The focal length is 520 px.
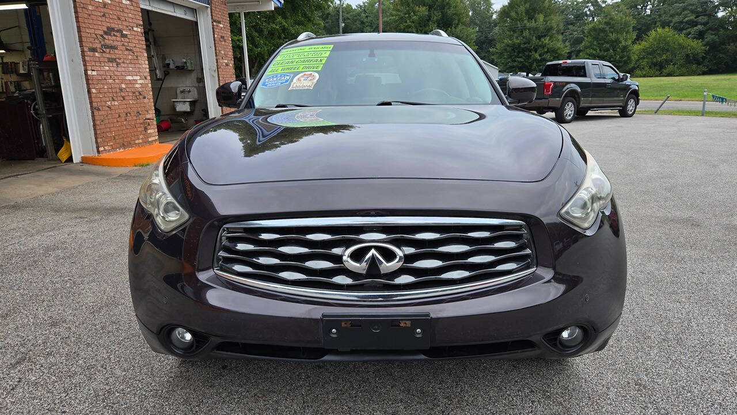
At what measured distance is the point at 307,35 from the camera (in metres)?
3.99

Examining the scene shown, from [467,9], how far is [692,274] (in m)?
57.8

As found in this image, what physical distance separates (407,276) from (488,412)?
2.28 feet

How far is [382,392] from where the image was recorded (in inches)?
82.0

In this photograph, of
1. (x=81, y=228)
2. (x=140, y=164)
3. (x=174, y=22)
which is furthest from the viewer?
(x=174, y=22)

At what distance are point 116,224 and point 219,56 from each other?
28.0 feet

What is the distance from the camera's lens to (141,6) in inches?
361

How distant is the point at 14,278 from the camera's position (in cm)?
337

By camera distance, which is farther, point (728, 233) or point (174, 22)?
point (174, 22)

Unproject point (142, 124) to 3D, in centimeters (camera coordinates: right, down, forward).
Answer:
(-388, -142, 894)

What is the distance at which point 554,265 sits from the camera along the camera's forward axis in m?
1.69

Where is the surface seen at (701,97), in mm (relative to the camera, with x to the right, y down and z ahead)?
(18623, -6149, 29094)

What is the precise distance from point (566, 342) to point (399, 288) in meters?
0.62

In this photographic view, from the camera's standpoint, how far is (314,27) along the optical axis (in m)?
31.5

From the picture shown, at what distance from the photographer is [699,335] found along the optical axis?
99.6 inches

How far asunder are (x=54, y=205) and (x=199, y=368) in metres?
4.08

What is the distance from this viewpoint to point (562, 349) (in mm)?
1757

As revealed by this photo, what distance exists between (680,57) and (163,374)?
75.0 m

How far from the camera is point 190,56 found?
13797mm

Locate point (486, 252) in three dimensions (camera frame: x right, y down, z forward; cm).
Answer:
(38, 15, 168)

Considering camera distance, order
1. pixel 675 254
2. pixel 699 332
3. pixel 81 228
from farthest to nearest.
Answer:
1. pixel 81 228
2. pixel 675 254
3. pixel 699 332

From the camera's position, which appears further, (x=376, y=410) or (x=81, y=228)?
(x=81, y=228)

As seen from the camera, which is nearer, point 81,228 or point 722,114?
point 81,228
